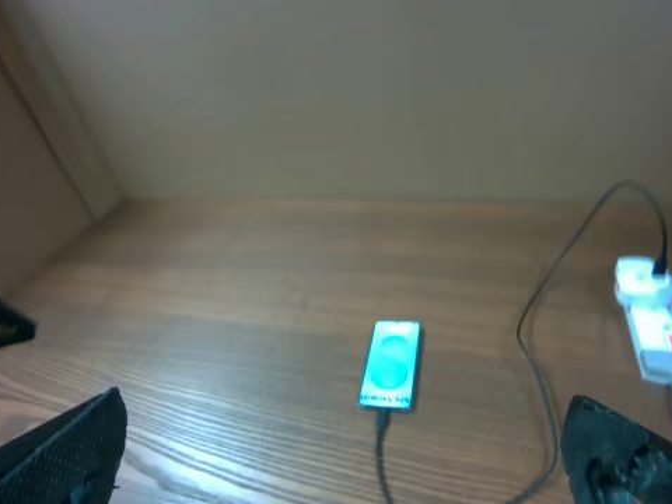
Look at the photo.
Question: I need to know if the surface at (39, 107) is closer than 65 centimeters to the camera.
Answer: No.

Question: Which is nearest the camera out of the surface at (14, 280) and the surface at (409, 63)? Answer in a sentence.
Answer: It looks like the surface at (409, 63) is nearer.

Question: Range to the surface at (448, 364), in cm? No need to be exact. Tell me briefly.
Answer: Somewhere near 61 centimeters.

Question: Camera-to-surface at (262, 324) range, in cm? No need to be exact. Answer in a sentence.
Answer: It's roughly 74 centimeters from the lens.

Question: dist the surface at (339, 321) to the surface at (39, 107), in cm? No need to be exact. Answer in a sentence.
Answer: I'd say 85 centimeters.

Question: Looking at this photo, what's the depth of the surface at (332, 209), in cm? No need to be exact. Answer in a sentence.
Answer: The camera is 97 centimeters from the surface at (332, 209).

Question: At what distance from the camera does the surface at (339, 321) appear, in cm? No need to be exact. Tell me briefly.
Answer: 71 centimeters.

